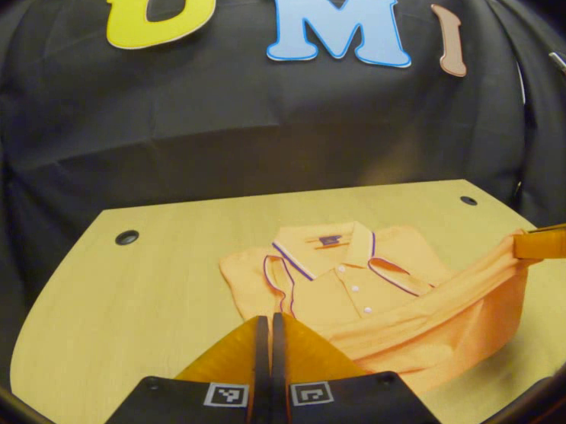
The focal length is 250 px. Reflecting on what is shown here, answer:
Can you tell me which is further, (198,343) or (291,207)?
(291,207)

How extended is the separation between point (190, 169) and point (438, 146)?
71.0 centimetres

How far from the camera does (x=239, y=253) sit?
0.39 meters

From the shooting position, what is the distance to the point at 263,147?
549 mm

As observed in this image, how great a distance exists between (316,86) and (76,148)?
2.156 feet

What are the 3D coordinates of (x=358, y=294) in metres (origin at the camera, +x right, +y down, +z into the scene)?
(0.104, 0.129, 0.305)

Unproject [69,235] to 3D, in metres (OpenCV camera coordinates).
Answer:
(-0.733, 0.098, 0.598)

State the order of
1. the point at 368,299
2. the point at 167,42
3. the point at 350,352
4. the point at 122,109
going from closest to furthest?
the point at 350,352, the point at 368,299, the point at 167,42, the point at 122,109

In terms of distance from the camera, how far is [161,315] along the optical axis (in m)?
0.27

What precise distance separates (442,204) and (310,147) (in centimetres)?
38.1

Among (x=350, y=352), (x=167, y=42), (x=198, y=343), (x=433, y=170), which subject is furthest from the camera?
(x=433, y=170)

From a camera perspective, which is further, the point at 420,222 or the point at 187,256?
the point at 420,222

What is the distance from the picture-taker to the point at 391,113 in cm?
52.9

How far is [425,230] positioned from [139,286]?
54.0 centimetres

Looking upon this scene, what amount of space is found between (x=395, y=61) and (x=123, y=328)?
0.81 metres

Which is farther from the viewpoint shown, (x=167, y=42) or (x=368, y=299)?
(x=167, y=42)

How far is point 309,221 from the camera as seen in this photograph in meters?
0.49

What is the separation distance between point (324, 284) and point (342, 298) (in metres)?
0.04

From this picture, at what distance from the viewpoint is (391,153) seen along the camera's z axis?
0.60 meters

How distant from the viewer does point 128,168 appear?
53.1cm

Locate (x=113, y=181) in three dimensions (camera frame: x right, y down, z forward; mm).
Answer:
(-459, -93, 540)

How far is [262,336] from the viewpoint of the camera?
111 millimetres

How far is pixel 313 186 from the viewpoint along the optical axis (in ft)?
2.03
